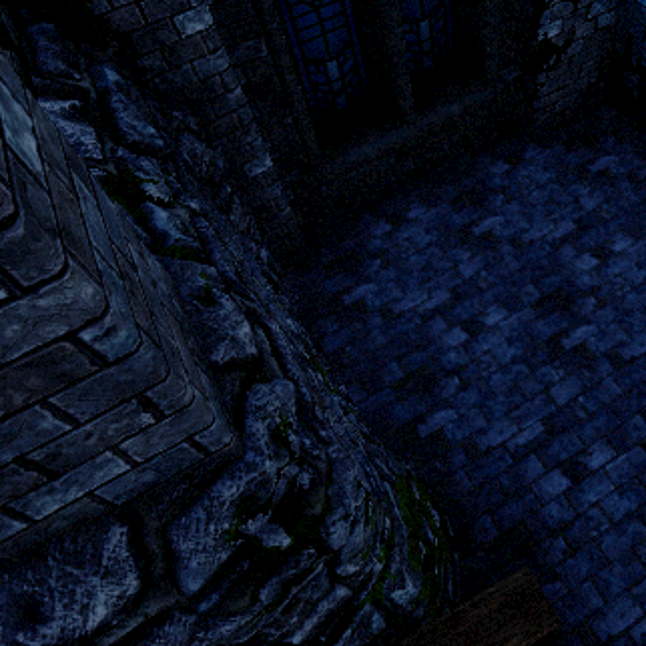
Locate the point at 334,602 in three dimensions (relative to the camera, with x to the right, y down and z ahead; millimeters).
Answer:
(86, 1329, 3472)

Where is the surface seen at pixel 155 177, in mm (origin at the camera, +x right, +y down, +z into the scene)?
(-882, -806, 3509)

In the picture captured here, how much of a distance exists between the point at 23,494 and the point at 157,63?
3.23m

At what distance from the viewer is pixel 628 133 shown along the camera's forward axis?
6562mm

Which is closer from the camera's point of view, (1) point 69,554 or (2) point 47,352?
(2) point 47,352

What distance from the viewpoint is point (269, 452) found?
2.62 metres

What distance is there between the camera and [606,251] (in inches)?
235

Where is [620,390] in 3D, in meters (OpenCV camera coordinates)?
(2.55, 0.55, 5.36)

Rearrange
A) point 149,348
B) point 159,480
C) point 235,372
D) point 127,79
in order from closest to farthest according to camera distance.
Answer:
point 149,348, point 159,480, point 235,372, point 127,79

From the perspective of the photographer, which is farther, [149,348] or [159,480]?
[159,480]

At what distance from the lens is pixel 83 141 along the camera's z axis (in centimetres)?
336

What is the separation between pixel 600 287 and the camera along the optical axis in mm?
5813

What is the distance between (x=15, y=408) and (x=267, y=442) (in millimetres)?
1051

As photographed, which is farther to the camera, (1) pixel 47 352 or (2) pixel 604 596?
(2) pixel 604 596

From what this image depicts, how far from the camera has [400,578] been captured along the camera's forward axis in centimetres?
388

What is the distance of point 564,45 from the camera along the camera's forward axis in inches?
228

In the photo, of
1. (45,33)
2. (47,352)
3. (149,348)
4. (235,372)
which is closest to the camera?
(47,352)

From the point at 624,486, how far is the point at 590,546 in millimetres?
532

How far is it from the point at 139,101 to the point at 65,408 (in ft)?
9.10

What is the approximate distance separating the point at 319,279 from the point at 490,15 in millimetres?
3056

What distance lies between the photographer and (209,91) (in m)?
4.72

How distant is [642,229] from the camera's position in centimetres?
598

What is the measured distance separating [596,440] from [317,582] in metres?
3.00
